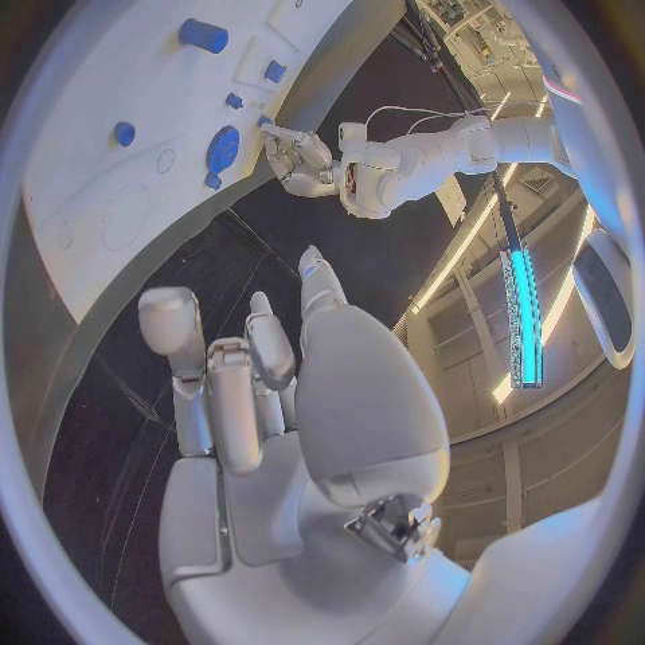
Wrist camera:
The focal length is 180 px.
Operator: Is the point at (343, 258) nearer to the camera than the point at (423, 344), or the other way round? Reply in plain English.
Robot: Of the point at (423, 344) and the point at (343, 258), nearest the camera position is the point at (343, 258).
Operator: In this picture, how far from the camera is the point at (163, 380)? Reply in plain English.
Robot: The depth of the point at (163, 380) is 52.8 centimeters.
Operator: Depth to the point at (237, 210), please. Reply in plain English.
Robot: The estimated depth of the point at (237, 210) from the camera is 92.1 centimeters.
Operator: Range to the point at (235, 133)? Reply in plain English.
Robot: The z-distance from the camera to the point at (235, 133) is 19.1 centimeters.
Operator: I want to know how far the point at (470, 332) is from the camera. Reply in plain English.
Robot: The distance between the lens and the point at (470, 332) is 207.6 centimeters.
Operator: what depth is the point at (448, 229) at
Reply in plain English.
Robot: From the lens, the point at (448, 229) is about 102.9 centimeters away.
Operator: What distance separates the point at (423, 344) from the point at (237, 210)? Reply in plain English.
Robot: A straight line from the point at (423, 344) to the point at (237, 210) would be 253.1 centimeters long.
